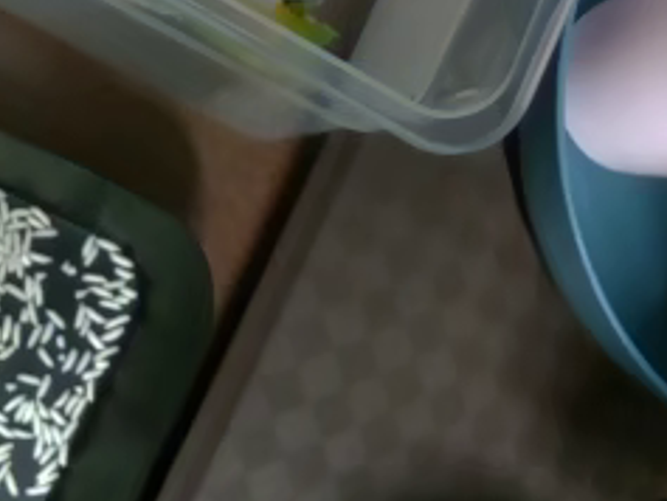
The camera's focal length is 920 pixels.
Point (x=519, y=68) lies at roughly 19 cm from the camera.
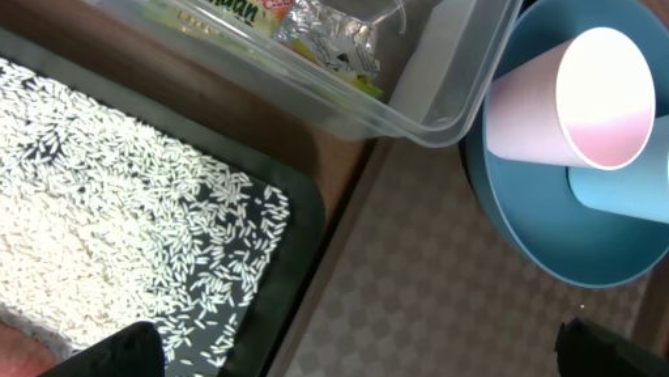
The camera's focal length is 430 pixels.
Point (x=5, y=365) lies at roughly 19 cm from the camera.
